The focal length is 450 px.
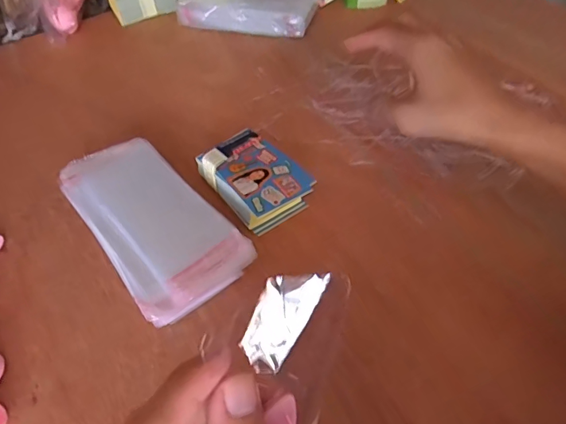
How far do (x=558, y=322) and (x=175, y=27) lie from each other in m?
0.606

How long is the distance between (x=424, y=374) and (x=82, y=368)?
0.835ft

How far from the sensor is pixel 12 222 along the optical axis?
42.9cm

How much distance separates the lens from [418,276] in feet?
1.238

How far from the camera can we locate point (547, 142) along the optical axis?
321 mm

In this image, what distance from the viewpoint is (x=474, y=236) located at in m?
0.400

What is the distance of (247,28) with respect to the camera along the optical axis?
637 millimetres

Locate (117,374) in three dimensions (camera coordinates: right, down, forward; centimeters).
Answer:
(-12.6, 12.4, 33.5)

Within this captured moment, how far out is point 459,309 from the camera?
1.175 feet

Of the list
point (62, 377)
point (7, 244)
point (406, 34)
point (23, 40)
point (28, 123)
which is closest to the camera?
point (62, 377)

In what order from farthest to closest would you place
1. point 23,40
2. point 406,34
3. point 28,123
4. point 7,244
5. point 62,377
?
1. point 23,40
2. point 28,123
3. point 7,244
4. point 406,34
5. point 62,377

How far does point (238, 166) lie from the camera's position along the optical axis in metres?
0.419

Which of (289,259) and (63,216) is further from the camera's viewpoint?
(63,216)

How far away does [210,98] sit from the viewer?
54.1 cm

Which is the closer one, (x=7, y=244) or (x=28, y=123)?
(x=7, y=244)

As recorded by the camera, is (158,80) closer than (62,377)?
No

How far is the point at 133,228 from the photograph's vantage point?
392 mm

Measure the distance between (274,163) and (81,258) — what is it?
19.8 cm

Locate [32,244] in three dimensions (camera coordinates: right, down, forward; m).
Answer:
(-0.238, 0.031, 0.413)

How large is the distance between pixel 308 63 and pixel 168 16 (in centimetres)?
26.2

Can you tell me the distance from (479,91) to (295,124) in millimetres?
218

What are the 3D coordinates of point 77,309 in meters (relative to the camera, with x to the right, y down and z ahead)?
(-0.172, 0.081, 0.366)

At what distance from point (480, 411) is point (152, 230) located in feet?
0.942
